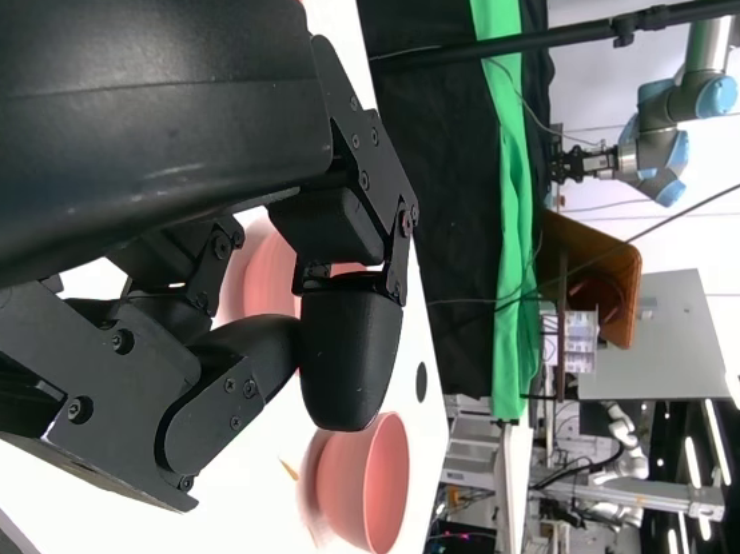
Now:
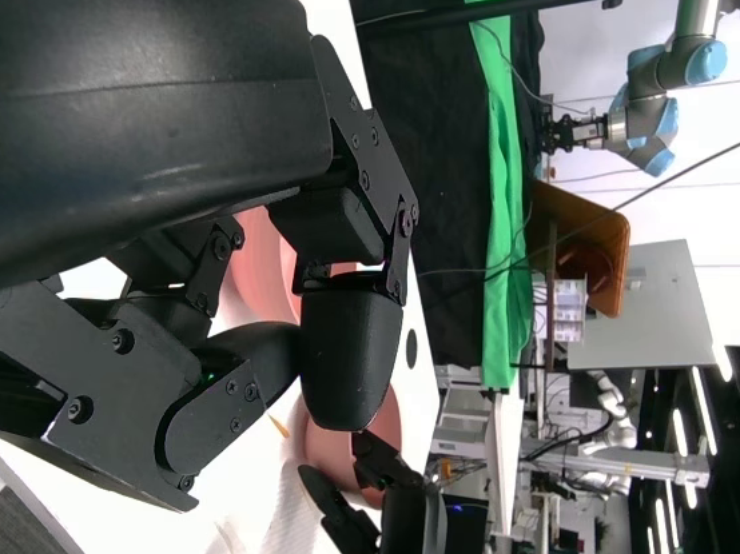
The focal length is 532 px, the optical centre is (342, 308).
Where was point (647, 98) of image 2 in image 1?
[657, 130]
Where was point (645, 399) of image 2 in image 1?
[656, 427]
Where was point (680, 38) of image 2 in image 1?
[690, 72]
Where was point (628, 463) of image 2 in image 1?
[640, 494]
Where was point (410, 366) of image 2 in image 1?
[420, 399]
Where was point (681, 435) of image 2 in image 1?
[694, 466]
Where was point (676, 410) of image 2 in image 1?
[688, 439]
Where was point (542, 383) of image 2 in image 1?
[552, 410]
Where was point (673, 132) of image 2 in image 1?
[684, 163]
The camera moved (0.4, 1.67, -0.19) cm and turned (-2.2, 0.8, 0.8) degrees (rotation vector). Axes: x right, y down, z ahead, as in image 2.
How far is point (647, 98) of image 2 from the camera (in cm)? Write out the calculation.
In image 1: (657, 130)
Lens distortion: small
Corrected for the turn = (657, 130) rotated by (2.2, -0.8, -0.8) degrees = (649, 104)
Parallax in y = 104 - 98 = 6 px, too small to triangulate
Depth: about 129.7 cm
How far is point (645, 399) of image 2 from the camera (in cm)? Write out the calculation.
In image 1: (656, 427)
Lens distortion: small
Corrected for the turn = (656, 427) rotated by (2.2, -0.8, -0.8) degrees = (645, 401)
Parallax in y = 401 - 399 = 2 px, too small to triangulate
Depth: about 477.9 cm
